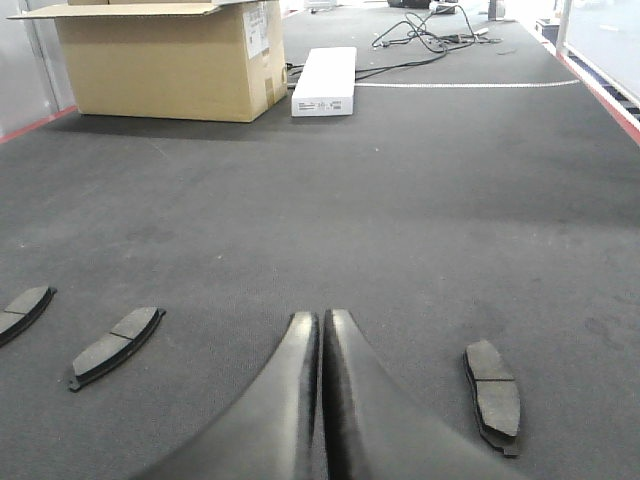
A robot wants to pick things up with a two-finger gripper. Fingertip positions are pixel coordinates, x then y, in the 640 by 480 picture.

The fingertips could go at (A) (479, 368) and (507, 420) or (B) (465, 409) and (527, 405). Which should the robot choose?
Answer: B

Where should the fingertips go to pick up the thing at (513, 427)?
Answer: [[458, 391], [527, 394]]

